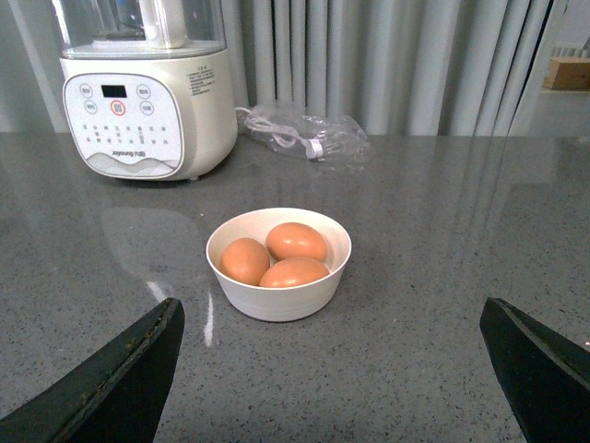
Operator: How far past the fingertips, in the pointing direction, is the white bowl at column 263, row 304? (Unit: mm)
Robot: 128
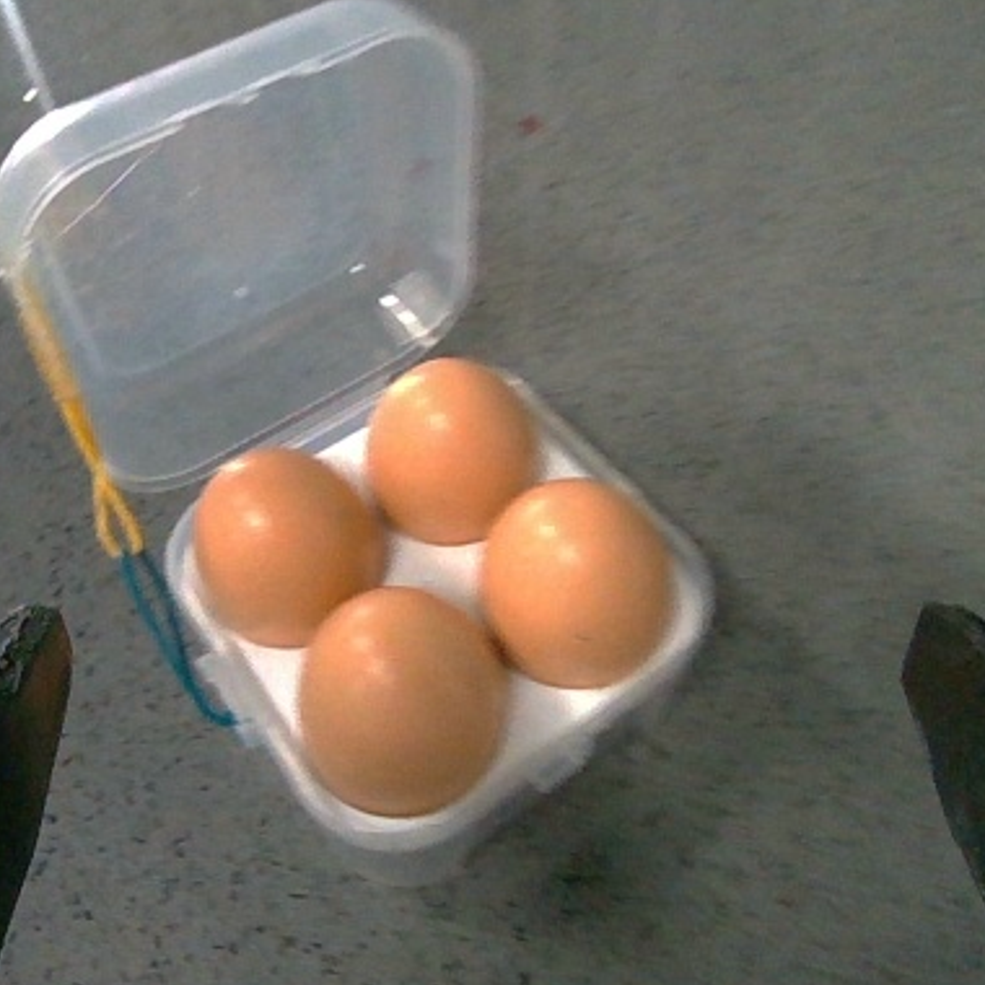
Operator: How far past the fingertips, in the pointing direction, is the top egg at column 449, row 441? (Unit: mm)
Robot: 123
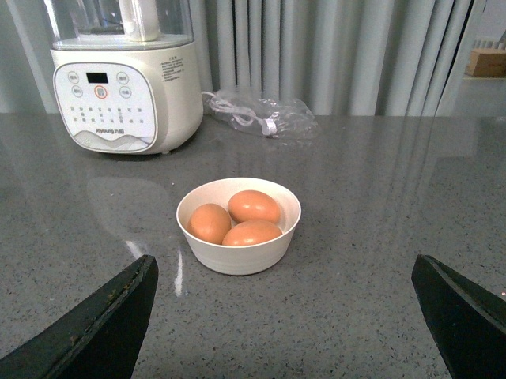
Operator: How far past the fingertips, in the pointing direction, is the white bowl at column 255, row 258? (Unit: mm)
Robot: 130
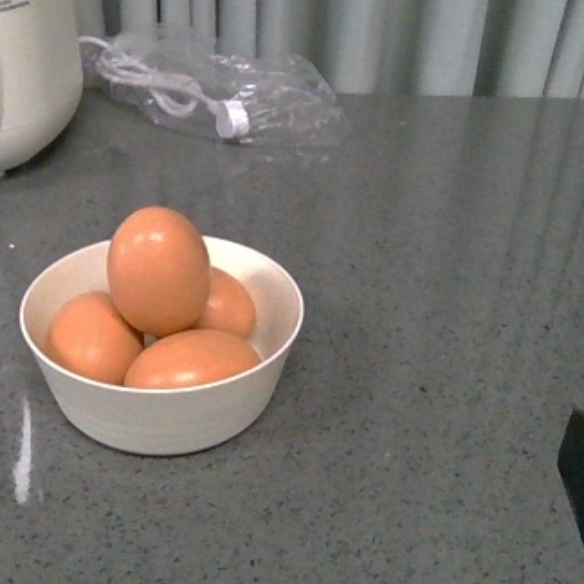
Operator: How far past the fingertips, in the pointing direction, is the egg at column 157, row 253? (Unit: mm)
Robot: 169
